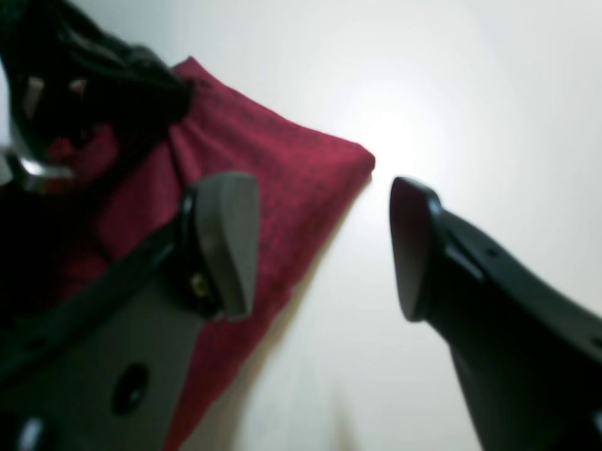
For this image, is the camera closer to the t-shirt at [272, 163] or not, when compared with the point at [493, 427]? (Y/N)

N.

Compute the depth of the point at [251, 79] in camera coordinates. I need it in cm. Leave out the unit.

26

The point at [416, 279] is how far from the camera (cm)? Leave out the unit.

9

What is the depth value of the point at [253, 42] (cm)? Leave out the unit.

27

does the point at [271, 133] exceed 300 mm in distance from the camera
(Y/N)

N.

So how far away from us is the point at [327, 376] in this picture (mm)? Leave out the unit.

181

